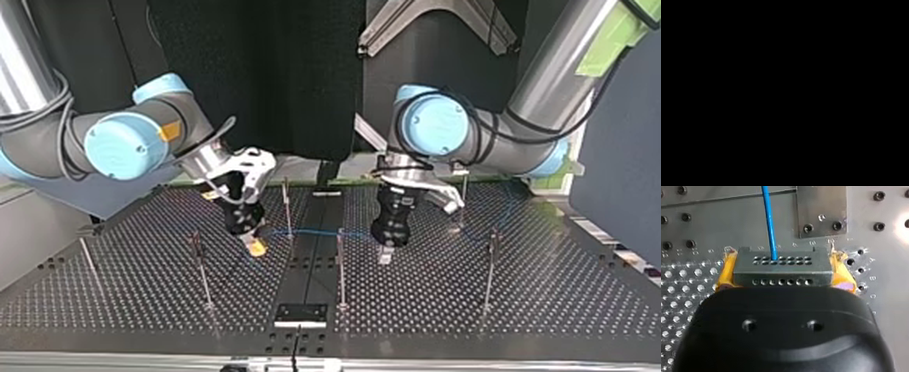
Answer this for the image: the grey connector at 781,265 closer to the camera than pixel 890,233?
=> Yes
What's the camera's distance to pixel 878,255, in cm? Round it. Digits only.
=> 28
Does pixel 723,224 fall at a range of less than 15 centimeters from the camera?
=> No
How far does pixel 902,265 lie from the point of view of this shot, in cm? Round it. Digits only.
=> 28
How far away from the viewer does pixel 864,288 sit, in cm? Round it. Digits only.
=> 29
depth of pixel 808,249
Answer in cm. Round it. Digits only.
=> 29
